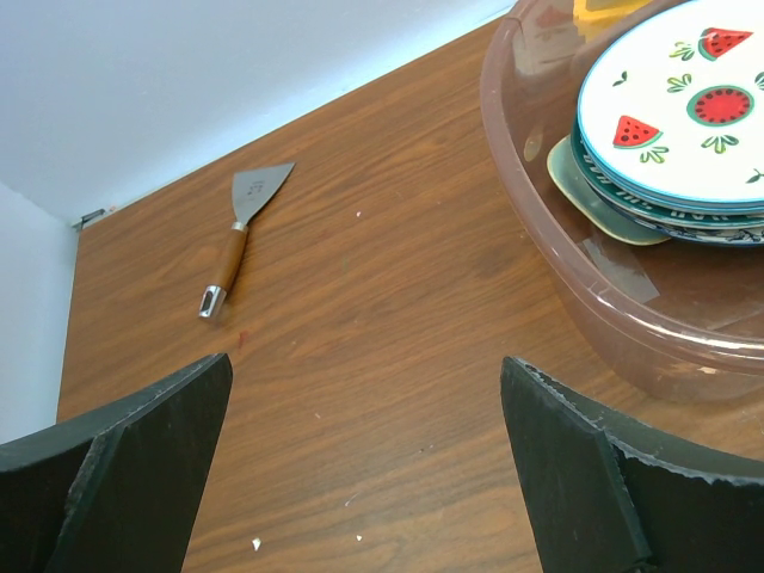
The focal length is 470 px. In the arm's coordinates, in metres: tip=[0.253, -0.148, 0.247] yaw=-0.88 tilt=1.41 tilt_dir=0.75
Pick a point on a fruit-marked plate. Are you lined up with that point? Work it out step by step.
Fruit-marked plate: pixel (672, 98)
Going straight down, the gripper lands at: (482, 484)
Error right in the picture ≈ 0.190 m
Error up in the picture ≈ 0.256 m
Picture right, in the arm's axes = (cos(yaw), sin(yaw)) = (cos(-0.88), sin(-0.88)) = (0.637, -0.771)
Picture up, in the arm's axes = (-sin(yaw), cos(yaw)) = (0.771, 0.637)
Move = error right · picture right + error up · picture up = 0.190 · (0.637, -0.771) + 0.256 · (0.771, 0.637) = (0.318, 0.017) m
Target = tip + move = (0.253, -0.148) + (0.318, 0.017) = (0.571, -0.131) m
Length of the move = √(0.318² + 0.017²) = 0.318 m
Lined up (within 0.02 m)? 0.318 ≥ 0.02, so no
